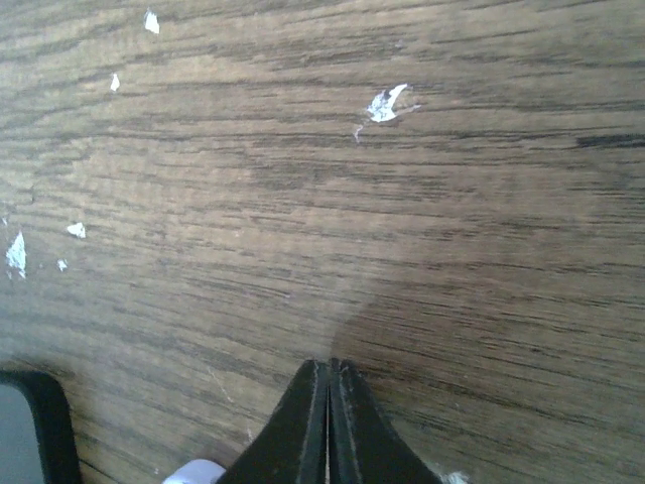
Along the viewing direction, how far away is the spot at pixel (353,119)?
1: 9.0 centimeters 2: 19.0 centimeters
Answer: 1
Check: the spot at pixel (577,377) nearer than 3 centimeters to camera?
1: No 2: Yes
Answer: 1
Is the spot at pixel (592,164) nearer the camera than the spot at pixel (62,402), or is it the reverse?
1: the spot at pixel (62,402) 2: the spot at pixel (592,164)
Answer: 2
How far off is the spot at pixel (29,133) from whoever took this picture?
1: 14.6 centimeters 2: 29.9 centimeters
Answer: 1
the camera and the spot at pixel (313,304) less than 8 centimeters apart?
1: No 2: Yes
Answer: 1
